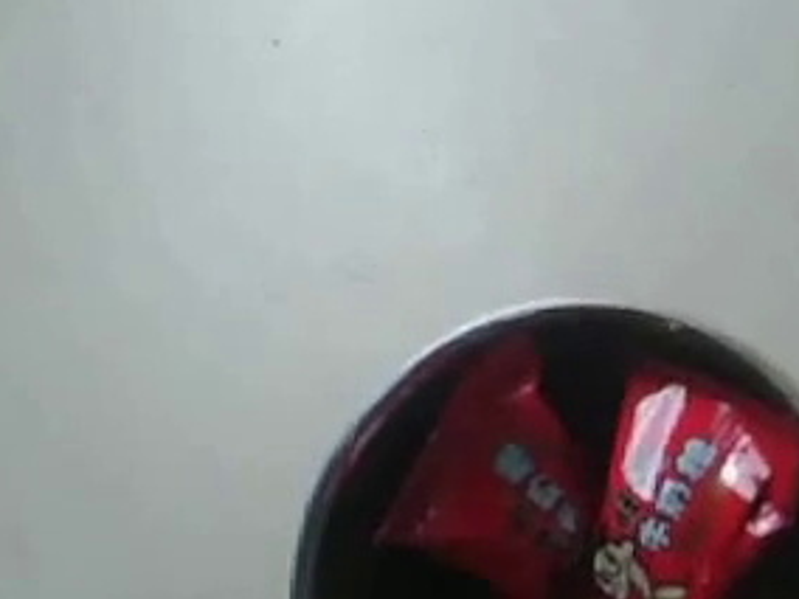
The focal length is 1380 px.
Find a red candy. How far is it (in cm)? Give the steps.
Pixel: (493, 490)
Opposite edges: (434, 437), (582, 528)
Span in pixels = sqrt((582 - 434)^2 + (528 - 437)^2) = 174 px
Real span: about 2.1 cm
Distance from the camera = focal length * real span / span in pixels = 1380 * 2.1 / 174 = 16.7 cm
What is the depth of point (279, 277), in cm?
25.6
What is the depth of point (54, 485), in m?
0.262
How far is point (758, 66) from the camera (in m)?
0.236
